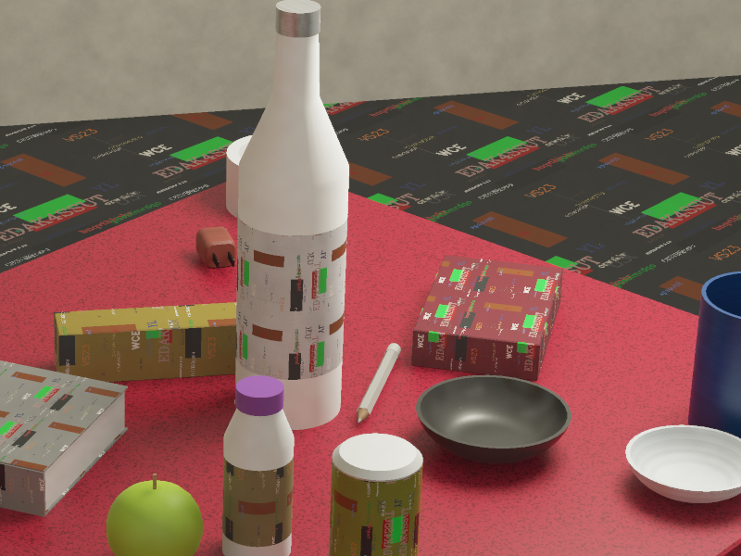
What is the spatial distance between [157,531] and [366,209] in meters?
0.63

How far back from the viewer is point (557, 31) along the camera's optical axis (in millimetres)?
4438

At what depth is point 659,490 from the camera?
162.1 cm

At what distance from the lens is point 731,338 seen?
167.4 centimetres

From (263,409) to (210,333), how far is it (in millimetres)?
270

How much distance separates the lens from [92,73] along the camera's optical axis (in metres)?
4.21

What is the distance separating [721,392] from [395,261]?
0.37m

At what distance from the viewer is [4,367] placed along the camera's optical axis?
67.16 inches

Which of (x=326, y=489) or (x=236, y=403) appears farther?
(x=326, y=489)

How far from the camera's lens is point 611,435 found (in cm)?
171.9

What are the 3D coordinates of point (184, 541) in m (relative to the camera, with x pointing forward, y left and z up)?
(1.505, 0.116, -0.164)

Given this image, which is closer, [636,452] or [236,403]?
[236,403]

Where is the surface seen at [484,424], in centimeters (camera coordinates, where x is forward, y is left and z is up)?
(171.9, -8.1, -10.4)

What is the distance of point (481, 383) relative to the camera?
173.4 cm

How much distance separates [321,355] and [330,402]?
0.04 metres

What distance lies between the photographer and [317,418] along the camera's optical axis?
171.3 cm

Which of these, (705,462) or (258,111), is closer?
(705,462)
